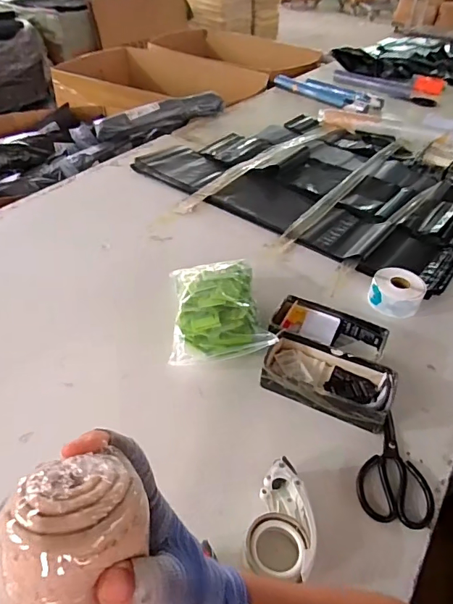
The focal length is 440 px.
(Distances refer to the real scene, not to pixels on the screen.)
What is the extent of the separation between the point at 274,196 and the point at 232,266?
42.7 cm

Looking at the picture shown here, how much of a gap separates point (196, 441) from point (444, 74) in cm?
228.6

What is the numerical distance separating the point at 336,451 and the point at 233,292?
34.3 centimetres

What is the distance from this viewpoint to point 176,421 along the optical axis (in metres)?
0.741

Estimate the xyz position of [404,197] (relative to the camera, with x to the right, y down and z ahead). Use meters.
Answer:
(0.505, -0.297, 1.287)

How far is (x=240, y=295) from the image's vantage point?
867 mm

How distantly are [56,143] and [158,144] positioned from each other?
0.418 metres

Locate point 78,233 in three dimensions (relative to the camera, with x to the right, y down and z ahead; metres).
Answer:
(-0.374, -0.173, 1.123)

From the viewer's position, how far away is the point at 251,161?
1404 millimetres

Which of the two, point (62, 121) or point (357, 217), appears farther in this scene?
point (62, 121)

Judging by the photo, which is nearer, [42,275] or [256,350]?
[256,350]

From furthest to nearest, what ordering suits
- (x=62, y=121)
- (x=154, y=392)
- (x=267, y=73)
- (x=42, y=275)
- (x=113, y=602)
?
(x=267, y=73)
(x=62, y=121)
(x=42, y=275)
(x=154, y=392)
(x=113, y=602)

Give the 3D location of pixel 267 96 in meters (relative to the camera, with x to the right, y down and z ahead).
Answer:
(0.183, -0.913, 2.016)

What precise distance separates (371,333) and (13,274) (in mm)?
798

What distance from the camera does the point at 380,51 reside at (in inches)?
98.99

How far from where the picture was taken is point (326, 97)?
191.2cm

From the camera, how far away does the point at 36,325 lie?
2.904 feet

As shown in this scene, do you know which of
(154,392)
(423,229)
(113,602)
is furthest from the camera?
(423,229)

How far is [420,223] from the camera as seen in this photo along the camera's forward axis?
1185 mm

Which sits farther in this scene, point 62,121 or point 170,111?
point 62,121

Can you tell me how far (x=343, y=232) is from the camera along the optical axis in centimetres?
114.9

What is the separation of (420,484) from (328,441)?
0.474 feet

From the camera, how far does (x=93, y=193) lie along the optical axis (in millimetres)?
1231
